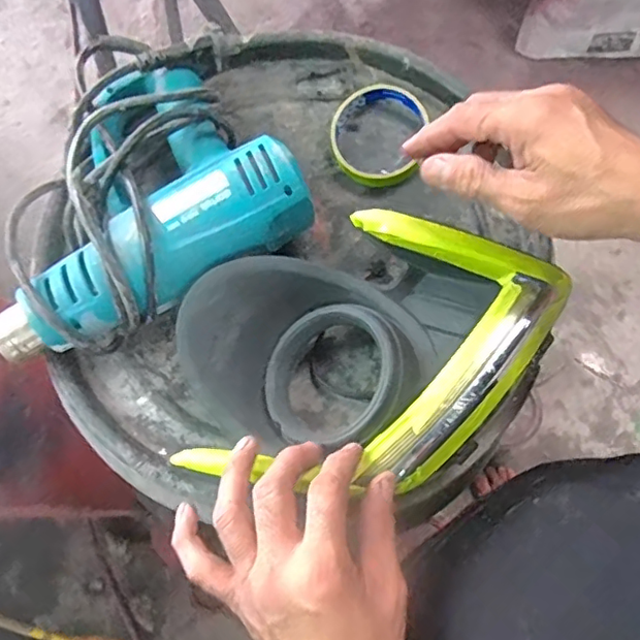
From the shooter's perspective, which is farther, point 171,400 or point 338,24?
point 338,24

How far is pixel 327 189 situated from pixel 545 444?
3.445 ft

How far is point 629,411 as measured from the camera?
1.317m

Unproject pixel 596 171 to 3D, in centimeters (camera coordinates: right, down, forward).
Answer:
(15.3, -8.2, 32.3)

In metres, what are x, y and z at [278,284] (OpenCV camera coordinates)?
(-0.029, -0.024, 0.423)

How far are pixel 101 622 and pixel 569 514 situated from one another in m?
1.253

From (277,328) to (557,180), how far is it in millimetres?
210

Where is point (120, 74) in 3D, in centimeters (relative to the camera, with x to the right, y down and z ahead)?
(-15.3, -18.9, 48.1)

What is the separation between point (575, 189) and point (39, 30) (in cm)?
175.0

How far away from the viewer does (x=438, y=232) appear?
0.406 m

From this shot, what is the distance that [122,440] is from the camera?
435 millimetres

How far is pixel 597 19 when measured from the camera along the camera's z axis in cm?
139.0

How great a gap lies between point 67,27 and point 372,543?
5.801 ft

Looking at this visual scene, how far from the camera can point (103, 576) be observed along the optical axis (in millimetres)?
1336

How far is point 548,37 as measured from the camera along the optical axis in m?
1.471

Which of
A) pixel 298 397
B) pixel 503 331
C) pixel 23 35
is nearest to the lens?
pixel 503 331

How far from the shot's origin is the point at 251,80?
21.27 inches

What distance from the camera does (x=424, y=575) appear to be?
1.321 ft

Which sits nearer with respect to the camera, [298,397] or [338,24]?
[298,397]

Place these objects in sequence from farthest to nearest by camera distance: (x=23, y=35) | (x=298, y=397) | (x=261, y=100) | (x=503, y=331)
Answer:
1. (x=23, y=35)
2. (x=261, y=100)
3. (x=298, y=397)
4. (x=503, y=331)

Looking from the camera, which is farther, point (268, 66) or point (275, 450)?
point (268, 66)

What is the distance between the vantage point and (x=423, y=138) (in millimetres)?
387

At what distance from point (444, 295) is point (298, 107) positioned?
0.222 meters
